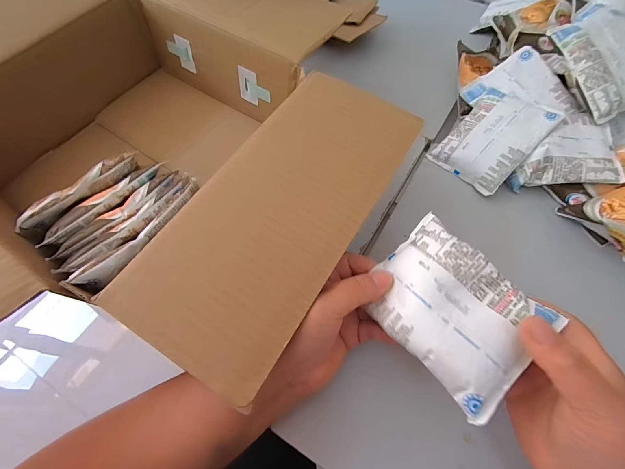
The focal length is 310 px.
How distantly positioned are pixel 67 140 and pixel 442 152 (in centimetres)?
52.1

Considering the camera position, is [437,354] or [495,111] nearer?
[437,354]

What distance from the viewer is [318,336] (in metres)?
0.231

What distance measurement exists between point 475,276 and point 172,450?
0.246 m

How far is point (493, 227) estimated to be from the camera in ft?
1.276

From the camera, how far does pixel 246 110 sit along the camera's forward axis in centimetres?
44.2

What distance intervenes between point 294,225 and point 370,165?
0.093m

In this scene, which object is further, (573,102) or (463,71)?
(463,71)

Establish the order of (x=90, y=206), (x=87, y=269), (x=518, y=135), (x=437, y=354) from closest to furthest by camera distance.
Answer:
(x=437, y=354) < (x=87, y=269) < (x=90, y=206) < (x=518, y=135)

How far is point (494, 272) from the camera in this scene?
22.5cm

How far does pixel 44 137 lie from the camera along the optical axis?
41.9cm

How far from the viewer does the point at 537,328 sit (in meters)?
0.193

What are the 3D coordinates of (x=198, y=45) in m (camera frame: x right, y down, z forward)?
(-0.151, -0.251, 0.419)

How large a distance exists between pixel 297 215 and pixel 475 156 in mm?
264

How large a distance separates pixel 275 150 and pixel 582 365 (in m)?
0.265

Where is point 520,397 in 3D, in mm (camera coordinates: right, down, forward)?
(158, 124, 239)

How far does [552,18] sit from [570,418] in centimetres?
52.3

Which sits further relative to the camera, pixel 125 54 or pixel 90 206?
pixel 125 54

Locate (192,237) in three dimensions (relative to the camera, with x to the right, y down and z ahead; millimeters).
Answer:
(-94, 3, 247)

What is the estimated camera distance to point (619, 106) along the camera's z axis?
369 mm

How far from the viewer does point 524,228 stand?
38.3cm

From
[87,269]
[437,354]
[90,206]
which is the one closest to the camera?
[437,354]

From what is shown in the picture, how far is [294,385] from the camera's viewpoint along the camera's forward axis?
0.238 metres
